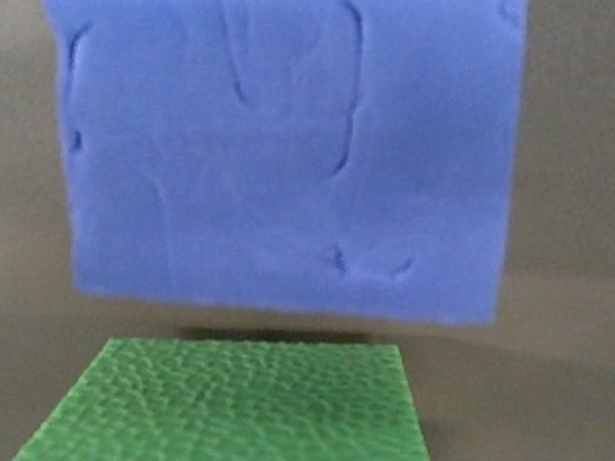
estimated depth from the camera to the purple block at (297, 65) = 9 centimeters
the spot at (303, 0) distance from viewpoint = 9 centimeters
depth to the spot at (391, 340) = 17 centimeters
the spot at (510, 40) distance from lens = 9 centimeters
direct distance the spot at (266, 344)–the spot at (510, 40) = 9 centimeters
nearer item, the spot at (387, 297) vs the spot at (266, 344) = the spot at (387, 297)
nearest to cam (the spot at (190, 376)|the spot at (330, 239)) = the spot at (330, 239)
